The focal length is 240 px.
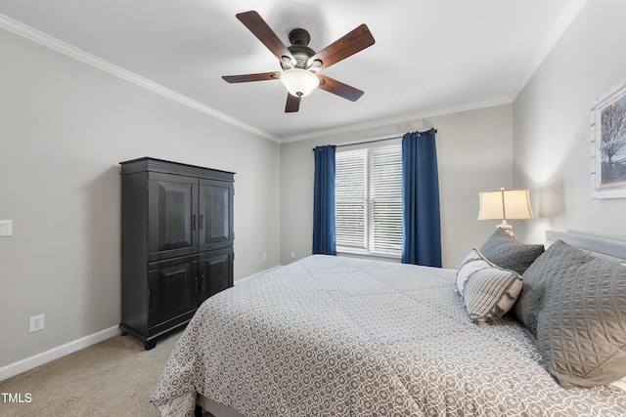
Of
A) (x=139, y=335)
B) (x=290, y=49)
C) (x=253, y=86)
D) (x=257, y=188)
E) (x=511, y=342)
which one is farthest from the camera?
(x=257, y=188)

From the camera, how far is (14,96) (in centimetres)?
184

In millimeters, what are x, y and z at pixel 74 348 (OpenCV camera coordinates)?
(-2092, 1229, 2119)

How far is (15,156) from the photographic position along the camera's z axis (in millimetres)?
1836

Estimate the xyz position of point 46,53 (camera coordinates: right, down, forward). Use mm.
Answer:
(-2193, -1280, 1985)

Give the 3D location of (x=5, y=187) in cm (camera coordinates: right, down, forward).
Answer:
(-228, -16, 179)

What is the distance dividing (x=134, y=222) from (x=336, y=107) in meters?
2.73

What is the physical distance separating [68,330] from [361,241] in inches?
139

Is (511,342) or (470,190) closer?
(511,342)

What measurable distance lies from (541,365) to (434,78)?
265 cm

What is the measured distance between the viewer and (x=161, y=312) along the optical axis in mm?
2283

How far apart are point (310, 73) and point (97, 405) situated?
2630mm

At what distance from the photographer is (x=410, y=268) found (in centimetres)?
220

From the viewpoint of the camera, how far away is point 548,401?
722 mm

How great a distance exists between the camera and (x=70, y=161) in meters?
2.12

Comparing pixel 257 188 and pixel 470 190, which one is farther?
pixel 257 188

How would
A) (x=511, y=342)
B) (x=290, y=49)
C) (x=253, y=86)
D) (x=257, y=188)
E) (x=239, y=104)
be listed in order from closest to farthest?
(x=511, y=342)
(x=290, y=49)
(x=253, y=86)
(x=239, y=104)
(x=257, y=188)

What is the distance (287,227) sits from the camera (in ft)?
15.2

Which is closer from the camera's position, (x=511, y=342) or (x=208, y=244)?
(x=511, y=342)

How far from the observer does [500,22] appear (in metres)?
1.81

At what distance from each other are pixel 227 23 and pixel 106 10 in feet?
2.68

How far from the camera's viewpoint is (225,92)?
9.35ft

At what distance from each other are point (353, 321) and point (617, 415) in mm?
835
